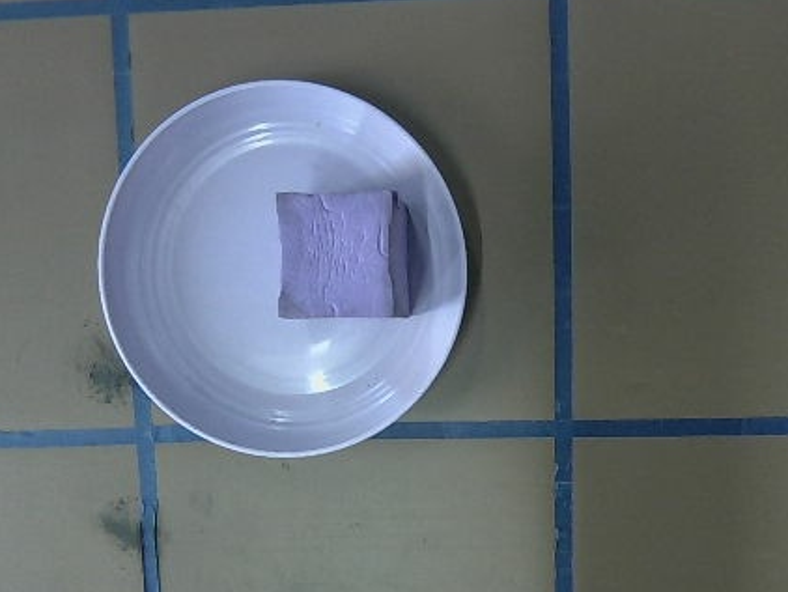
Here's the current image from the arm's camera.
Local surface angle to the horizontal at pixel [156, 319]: 29°
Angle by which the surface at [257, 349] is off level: 1°
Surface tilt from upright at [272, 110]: 52°
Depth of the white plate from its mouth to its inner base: 2 cm
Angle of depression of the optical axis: 82°
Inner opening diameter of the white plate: 19 cm
